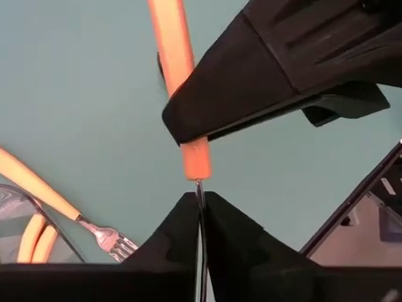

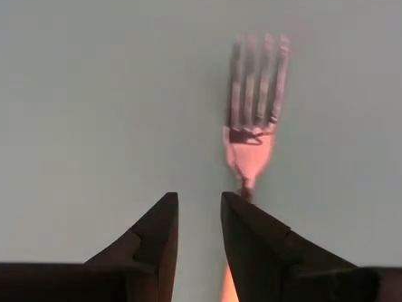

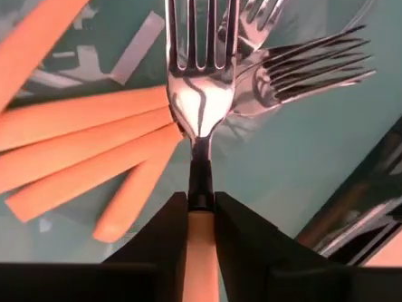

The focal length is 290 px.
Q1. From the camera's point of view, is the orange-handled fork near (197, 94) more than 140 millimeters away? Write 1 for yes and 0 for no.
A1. 0

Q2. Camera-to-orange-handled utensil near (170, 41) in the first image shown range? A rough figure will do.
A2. Approximately 85 millimeters

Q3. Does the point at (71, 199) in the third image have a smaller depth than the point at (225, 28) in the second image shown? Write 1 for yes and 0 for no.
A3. 0

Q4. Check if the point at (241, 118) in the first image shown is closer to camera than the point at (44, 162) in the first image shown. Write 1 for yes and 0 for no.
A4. 1

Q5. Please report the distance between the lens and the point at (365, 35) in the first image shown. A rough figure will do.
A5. Approximately 79 millimeters

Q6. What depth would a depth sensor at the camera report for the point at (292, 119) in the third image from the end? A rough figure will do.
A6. Approximately 424 millimeters

